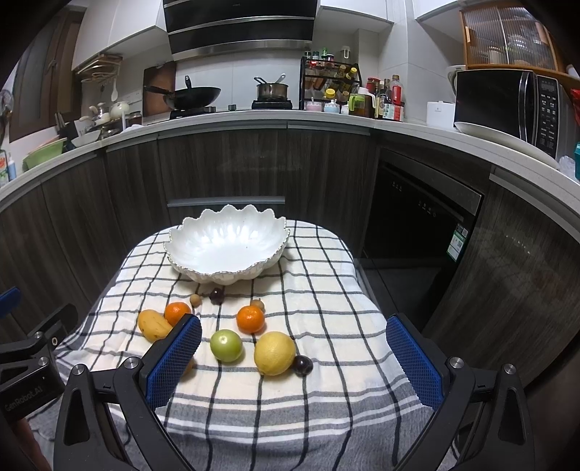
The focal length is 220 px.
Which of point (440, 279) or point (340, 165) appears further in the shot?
point (340, 165)

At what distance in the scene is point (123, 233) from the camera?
103.4 centimetres

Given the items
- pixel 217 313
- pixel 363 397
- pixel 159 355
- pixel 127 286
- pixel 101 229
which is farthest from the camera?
pixel 101 229

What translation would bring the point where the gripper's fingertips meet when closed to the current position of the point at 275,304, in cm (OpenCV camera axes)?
(-3.4, 6.4, 27.3)

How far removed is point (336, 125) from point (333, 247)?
578mm

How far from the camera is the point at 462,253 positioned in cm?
41.7

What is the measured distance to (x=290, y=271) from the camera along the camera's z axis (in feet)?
1.569

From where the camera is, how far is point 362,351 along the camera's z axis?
0.313m

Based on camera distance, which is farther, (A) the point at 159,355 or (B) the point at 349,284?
(B) the point at 349,284

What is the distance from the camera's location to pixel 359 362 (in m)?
0.297

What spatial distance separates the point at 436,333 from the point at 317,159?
80.1cm

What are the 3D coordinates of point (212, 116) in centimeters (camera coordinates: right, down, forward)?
(-33.1, -54.4, 75.1)

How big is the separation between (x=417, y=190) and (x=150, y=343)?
30.47 inches

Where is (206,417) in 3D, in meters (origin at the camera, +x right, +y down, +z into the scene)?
(-0.113, 0.217, 0.212)

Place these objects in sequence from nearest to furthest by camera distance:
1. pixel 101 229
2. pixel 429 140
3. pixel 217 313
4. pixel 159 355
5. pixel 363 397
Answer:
1. pixel 159 355
2. pixel 363 397
3. pixel 217 313
4. pixel 429 140
5. pixel 101 229

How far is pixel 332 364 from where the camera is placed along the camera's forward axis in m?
0.297

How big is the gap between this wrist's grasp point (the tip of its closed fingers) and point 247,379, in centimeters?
21.2

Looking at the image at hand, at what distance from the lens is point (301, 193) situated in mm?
994

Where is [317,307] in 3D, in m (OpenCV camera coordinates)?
(0.043, 0.105, 0.396)

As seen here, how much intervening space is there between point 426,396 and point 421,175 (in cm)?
67.0

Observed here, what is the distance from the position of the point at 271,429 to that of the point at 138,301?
1.153 feet

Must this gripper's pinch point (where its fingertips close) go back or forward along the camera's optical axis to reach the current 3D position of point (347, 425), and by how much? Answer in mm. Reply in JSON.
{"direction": "forward", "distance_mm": 81}

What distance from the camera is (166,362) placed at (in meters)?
0.070

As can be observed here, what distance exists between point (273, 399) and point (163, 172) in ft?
3.380

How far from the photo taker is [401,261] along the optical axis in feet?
2.443

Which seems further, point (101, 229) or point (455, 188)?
point (101, 229)

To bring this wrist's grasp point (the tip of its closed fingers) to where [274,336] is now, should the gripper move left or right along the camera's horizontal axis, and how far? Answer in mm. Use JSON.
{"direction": "left", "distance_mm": 26}
